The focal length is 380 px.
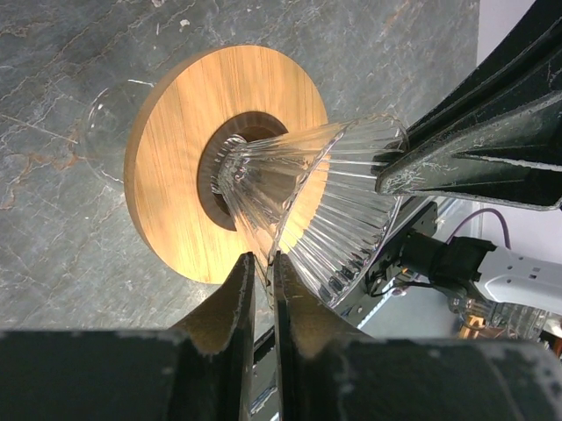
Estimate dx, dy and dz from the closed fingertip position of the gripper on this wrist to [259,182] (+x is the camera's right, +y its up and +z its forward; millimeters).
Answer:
(-3, 30, 6)

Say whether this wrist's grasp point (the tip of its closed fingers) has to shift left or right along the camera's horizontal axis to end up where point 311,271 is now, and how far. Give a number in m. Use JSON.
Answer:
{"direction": "right", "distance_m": 0.021}

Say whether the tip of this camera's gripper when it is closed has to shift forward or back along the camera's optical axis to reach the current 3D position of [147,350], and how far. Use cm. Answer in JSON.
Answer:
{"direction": "back", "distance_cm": 11.7}

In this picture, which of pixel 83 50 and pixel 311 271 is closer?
pixel 311 271

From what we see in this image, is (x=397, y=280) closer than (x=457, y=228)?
Yes

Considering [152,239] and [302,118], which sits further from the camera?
[302,118]

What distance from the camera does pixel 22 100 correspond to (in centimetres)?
23.4

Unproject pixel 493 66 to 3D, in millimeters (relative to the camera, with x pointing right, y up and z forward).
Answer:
(87, 59, 156)

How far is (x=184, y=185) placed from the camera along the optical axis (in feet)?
0.55

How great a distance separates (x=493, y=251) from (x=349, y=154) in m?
0.43

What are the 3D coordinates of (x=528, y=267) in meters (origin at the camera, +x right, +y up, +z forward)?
(0.309, -0.071, 0.480)

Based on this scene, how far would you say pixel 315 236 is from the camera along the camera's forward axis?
206mm

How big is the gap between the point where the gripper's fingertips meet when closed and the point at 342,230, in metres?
0.07

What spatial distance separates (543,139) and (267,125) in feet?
0.40

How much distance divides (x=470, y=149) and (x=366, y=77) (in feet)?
1.06

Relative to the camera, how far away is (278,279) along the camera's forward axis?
111 mm

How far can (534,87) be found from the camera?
0.465ft

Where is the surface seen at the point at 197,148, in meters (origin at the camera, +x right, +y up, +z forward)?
(-0.037, 0.027, 0.165)

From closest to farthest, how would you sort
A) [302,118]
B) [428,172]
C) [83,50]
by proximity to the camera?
[428,172] < [302,118] < [83,50]

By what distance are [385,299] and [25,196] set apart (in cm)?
57.0

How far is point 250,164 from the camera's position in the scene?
0.17 meters

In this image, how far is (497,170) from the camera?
17.7cm

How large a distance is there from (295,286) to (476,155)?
110 millimetres

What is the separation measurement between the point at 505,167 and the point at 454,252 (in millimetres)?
421

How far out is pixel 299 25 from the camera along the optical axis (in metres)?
0.36

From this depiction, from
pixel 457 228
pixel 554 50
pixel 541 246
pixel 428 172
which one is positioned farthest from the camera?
pixel 541 246

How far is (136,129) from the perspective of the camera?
0.498 feet
